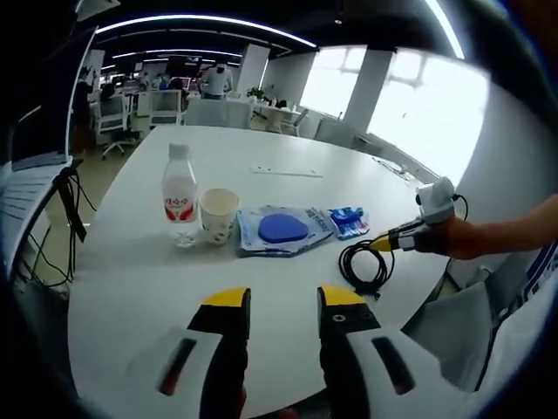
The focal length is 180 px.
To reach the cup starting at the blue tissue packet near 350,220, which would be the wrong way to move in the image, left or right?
right

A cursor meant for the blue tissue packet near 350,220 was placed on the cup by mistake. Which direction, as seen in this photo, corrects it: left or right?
right

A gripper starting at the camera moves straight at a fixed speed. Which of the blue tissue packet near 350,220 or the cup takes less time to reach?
the cup

